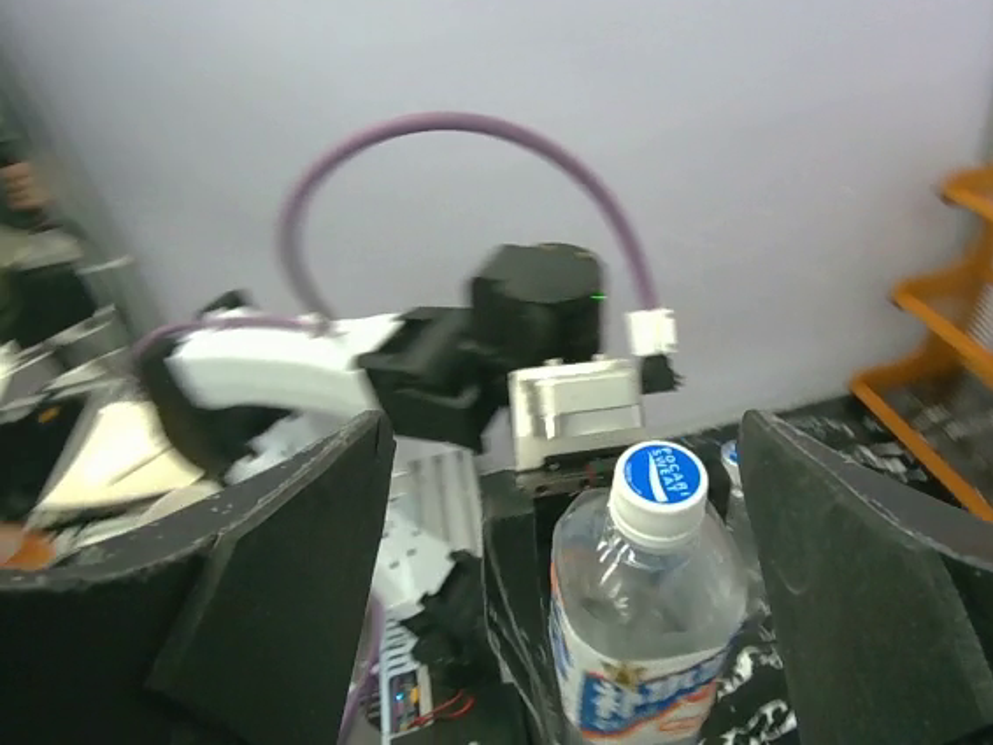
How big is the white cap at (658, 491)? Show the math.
Actual size ≈ 3.4 cm
Endpoints: (650, 550), (666, 442)
Size in pixels = √((666 - 650)² + (550 - 442)²) = 109 px
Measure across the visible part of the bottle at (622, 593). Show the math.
Actual size ≈ 6.7 cm
Endpoints: (553, 593), (748, 593)
Size in pixels = 748 - 553 = 195 px
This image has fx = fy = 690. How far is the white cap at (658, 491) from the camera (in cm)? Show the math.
Distance from the camera = focal length · actual size / size in pixels = 690 · 3.4 / 109 = 21.5 cm
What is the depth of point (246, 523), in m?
0.084
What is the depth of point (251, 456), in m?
0.542
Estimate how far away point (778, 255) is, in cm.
88.0
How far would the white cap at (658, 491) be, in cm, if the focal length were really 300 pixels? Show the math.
Distance from the camera = focal length · actual size / size in pixels = 300 · 3.4 / 109 = 9.4 cm
